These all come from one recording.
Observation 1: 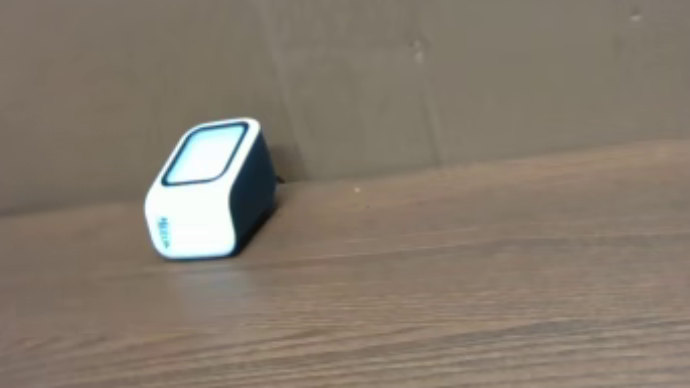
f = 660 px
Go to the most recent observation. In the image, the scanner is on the left.
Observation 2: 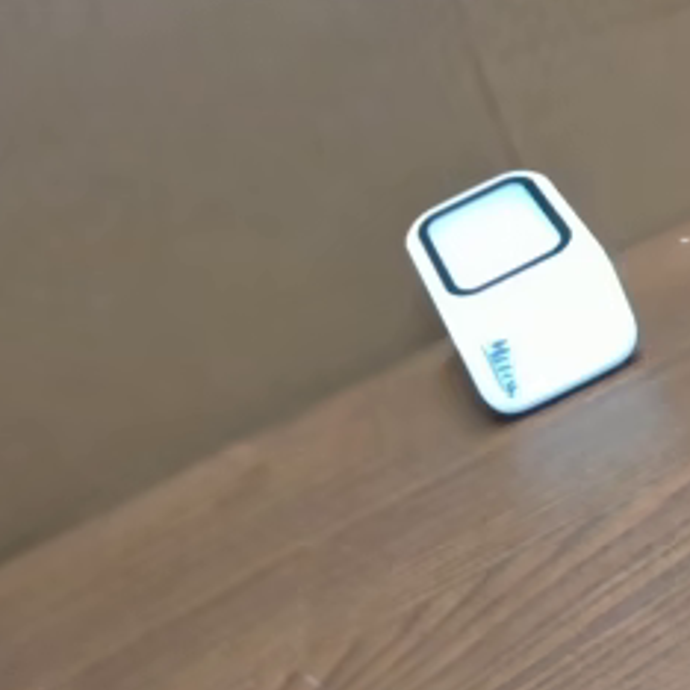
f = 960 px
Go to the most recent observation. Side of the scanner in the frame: right.
